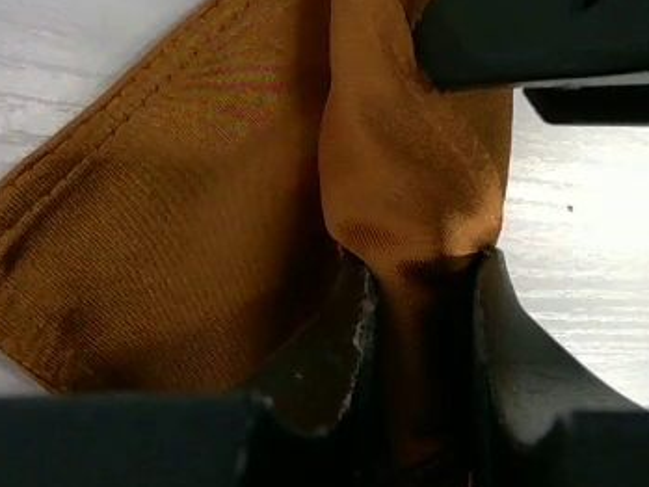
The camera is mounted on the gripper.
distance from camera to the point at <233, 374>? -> Approximately 0.139 metres
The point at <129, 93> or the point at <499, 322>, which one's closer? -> The point at <499, 322>
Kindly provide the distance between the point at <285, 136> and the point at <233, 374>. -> Approximately 0.045 metres
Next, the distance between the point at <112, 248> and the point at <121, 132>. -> Approximately 0.020 metres
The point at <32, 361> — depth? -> Approximately 0.124 metres
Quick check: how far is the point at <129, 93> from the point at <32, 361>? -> Approximately 0.046 metres
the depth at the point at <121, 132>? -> Approximately 0.129 metres
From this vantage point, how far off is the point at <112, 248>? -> Approximately 0.128 metres
